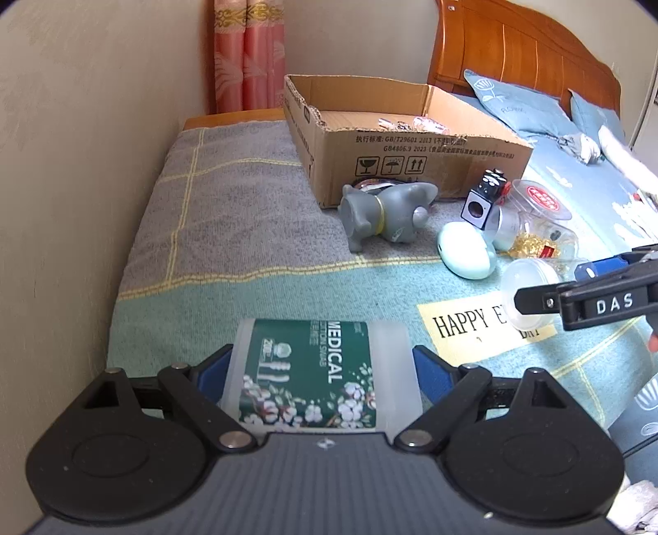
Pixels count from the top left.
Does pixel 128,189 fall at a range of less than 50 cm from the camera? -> yes
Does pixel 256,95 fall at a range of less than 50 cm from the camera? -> no
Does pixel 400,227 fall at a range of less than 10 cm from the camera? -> no
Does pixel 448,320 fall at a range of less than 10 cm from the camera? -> no
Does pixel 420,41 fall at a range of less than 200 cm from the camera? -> yes
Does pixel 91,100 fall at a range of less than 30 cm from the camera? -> yes
